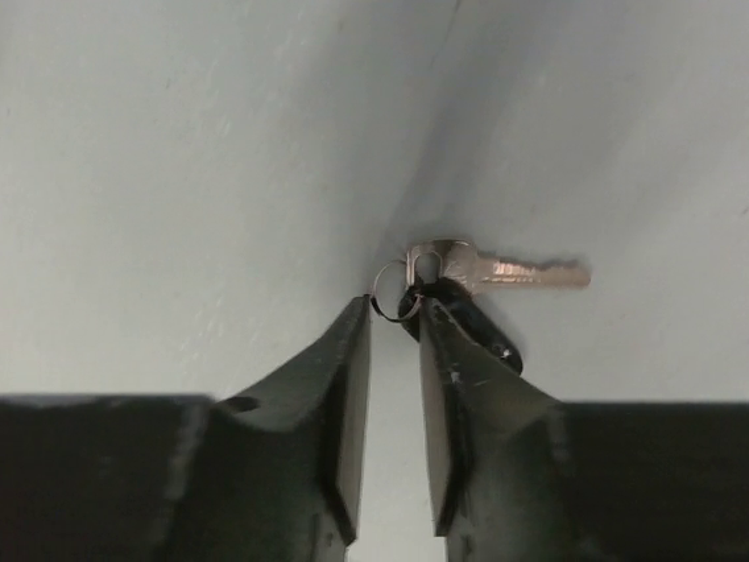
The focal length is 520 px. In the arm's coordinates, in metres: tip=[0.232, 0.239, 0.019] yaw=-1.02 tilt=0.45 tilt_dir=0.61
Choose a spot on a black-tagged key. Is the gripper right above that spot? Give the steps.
Black-tagged key: at (452, 297)
Where the gripper would land: (396, 290)
Gap right in the picture ≈ 0.017 m
Gap up in the picture ≈ -0.001 m
Picture right, in the arm's axes = (cos(yaw), sin(yaw)) = (cos(-1.02), sin(-1.02)) = (0.523, -0.852)
Picture up, in the arm's axes = (-sin(yaw), cos(yaw)) = (0.852, 0.523)
Move = gap right * picture right + gap up * picture up = 0.017 * (0.523, -0.852) + (-0.001) * (0.852, 0.523) = (0.008, -0.015) m
Goal = tip + move = (0.232, 0.239) + (0.008, -0.015) = (0.240, 0.224) m
Length of the move = sqrt(0.008^2 + (-0.015)^2) = 0.017 m
Lined up (within 0.02 m)? 0.017 < 0.02, so yes
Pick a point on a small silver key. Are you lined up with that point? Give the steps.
Small silver key: at (481, 272)
Where the gripper would land: (396, 290)
Gap right in the picture ≈ 0.026 m
Gap up in the picture ≈ 0.006 m
Picture right, in the arm's axes = (cos(yaw), sin(yaw)) = (cos(-1.02), sin(-1.02)) = (0.523, -0.852)
Picture up, in the arm's axes = (-sin(yaw), cos(yaw)) = (0.852, 0.523)
Move = gap right * picture right + gap up * picture up = 0.026 * (0.523, -0.852) + 0.006 * (0.852, 0.523) = (0.019, -0.019) m
Goal = tip + move = (0.232, 0.239) + (0.019, -0.019) = (0.251, 0.220) m
Length of the move = sqrt(0.019^2 + (-0.019)^2) = 0.027 m
Lined up (within 0.02 m)? 0.027 >= 0.02, so no
